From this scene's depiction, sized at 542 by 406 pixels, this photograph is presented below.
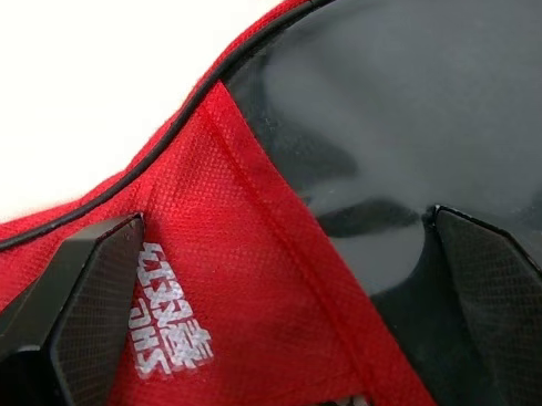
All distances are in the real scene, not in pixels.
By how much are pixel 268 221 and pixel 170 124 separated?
1.58 inches

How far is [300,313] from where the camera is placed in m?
0.092

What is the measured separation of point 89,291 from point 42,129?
0.078 meters

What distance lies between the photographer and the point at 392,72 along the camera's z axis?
0.112 meters

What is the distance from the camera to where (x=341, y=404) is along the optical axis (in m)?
0.084

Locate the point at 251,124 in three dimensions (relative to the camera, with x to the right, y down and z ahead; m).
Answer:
(-0.005, -0.020, 0.110)

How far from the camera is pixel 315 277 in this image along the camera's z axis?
0.307ft

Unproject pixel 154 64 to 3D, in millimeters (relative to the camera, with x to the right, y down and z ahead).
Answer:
(-37, -45, 137)

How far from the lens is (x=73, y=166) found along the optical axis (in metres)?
0.121

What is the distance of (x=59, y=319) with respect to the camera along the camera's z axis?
0.061 metres

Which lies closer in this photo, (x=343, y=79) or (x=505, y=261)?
(x=505, y=261)

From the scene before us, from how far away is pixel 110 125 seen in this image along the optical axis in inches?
5.00

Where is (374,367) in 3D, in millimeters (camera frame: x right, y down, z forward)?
(20, 32, 85)

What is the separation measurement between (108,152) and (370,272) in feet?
0.261

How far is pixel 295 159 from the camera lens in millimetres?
107

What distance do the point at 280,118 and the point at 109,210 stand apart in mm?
48

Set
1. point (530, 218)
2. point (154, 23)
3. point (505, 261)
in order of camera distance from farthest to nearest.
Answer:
point (154, 23)
point (530, 218)
point (505, 261)

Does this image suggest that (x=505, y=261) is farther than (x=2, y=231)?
No

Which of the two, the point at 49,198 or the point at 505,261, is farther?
the point at 49,198

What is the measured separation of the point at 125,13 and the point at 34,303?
117 millimetres

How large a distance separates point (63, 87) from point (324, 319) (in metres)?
0.106

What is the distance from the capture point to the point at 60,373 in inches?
2.37

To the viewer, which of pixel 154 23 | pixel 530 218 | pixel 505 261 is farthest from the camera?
pixel 154 23
